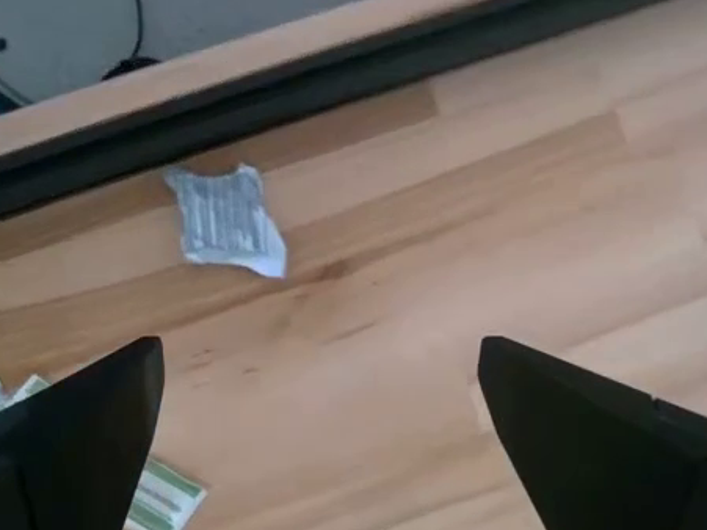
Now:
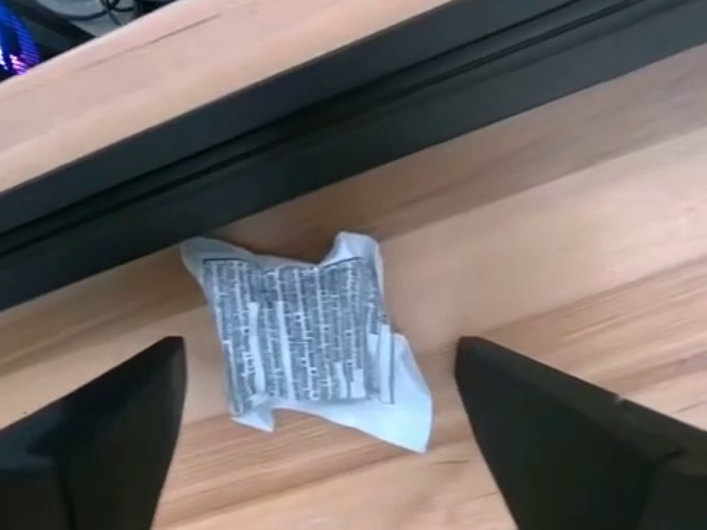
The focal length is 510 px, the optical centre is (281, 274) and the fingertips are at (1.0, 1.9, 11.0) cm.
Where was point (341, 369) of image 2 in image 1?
[240, 233]
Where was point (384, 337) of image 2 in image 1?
[262, 217]
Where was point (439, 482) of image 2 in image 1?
[294, 308]
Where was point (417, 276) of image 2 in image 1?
[280, 189]
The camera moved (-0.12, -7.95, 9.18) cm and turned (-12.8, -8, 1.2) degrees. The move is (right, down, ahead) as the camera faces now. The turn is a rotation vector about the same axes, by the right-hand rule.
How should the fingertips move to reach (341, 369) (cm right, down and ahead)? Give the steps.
Match in image 1: (240, 233)
Lens distortion: small
Without the rotation = (240, 233) rotated by (12.8, 8, -1.2) degrees = (309, 114)
Disparity in y = 114 - 369 = -255 px
Pixels from centre = 114 - 274 = -160 px
Depth = (focal length * move down - pixels from centre * move ahead) / disparity = (510 * (-7.95) - (-160) * 9.18) / (-255) = (-4054.5 - (-1468.8)) / (-255) = -2585.7 / (-255) = 10.1 cm
Right of the camera = (x - centre x) * depth / focal length = (341 - 281) * 10.1 / 510 = 1.2 cm
Down from the camera = (y - centre y) * depth / focal length = (369 - 274) * 10.1 / 510 = 1.9 cm
Offset = (right, down, depth) - fingertips = (1.2, 1.9, 10.1) - (1.0, 1.9, 11.0) = (0.2, 0.0, -0.9) cm
Between the fingers? yes
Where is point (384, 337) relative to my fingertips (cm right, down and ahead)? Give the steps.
Match in image 1: (262, 217)
Lens distortion: small
Without the rotation = (262, 217) rotated by (12.8, 8, -1.2) degrees = (332, 96)
Disparity in y = 96 - 337 = -241 px
Pixels from centre = 96 - 274 = -178 px
Depth = (focal length * move down - pixels from centre * move ahead) / disparity = (510 * (-7.95) - (-178) * 9.18) / (-241) = (-4054.5 - (-1634.04)) / (-241) = -2420.46 / (-241) = 10.0 cm
Right of the camera = (x - centre x) * depth / focal length = (384 - 281) * 10.0 / 510 = 2.0 cm
Down from the camera = (y - centre y) * depth / focal length = (337 - 274) * 10.0 / 510 = 1.2 cm
Offset = (right, down, depth) - fingertips = (2.0, 1.2, 10.0) - (1.0, 1.9, 11.0) = (1.0, -0.7, -1.0) cm
Between the fingers? yes
